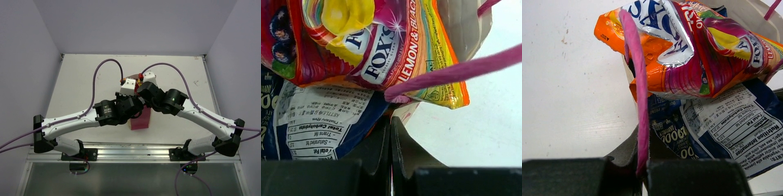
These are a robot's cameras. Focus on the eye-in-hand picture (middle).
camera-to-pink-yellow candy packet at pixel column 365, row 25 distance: 9.3 cm.
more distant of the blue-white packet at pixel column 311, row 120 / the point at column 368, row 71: The blue-white packet at pixel column 311, row 120.
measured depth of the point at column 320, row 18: 8.7 cm.
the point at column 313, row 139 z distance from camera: 12.1 cm.
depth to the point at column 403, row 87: 9.1 cm.
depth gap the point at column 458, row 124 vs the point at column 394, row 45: 31.4 cm.
